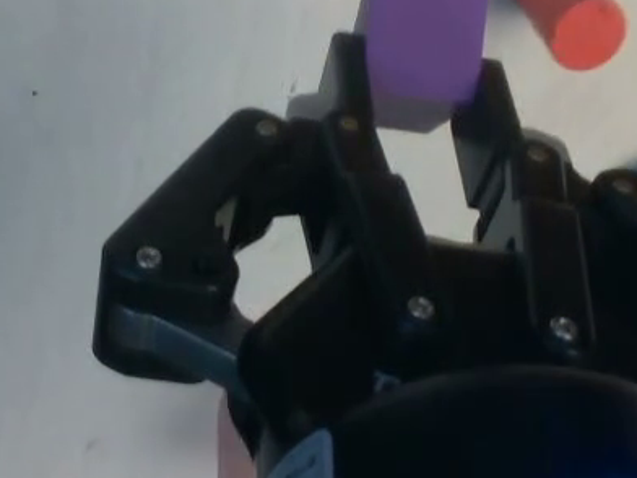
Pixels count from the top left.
deeper object, point (433, 158) vs point (153, 286)	point (433, 158)
camera depth of point (72, 306) (mm)	496
direct distance point (67, 122)–point (153, 286) (mm)	307
point (173, 51) camera range (mm)	423
point (41, 56) distance from viewpoint (mm)	418
spatial distance point (67, 72) to point (433, 158) (mm)	171
point (67, 72) depth estimate (mm)	423
point (67, 122) depth from viewpoint (mm)	437
